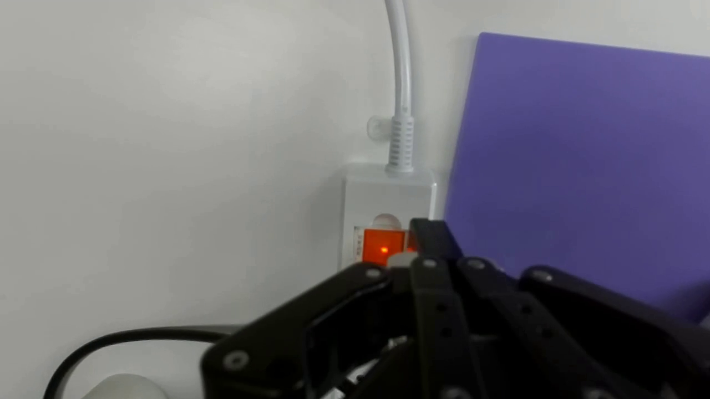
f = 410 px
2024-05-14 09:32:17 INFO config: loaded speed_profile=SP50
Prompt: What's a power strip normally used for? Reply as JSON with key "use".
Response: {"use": "supplying mains power to several devices from one wall outlet"}

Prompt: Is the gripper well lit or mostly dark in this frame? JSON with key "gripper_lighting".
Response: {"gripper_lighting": "mostly dark"}

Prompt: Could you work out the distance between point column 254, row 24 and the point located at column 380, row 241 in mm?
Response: I get 137 mm.

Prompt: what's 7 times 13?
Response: 7 times 13 is 91.

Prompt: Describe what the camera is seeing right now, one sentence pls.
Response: A black gripper is over a white power strip with a lit orange-red switch, next to a flat purple sheet or board on a white surface, with a black cable at lower left.

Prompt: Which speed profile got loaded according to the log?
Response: The loaded speed profile is SP50.

